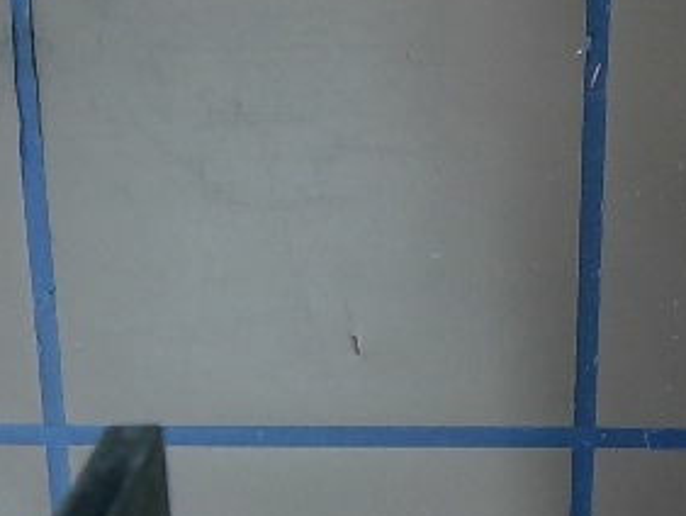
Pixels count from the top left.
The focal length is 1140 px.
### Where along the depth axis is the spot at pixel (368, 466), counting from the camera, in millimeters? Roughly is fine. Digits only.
522

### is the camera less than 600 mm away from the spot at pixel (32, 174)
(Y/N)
Y

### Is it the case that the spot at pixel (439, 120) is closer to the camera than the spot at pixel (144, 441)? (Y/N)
N

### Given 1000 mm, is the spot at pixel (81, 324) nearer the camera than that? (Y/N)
Y

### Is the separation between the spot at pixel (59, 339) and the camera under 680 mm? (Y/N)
Y

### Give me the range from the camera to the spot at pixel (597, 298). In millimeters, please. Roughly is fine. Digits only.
489

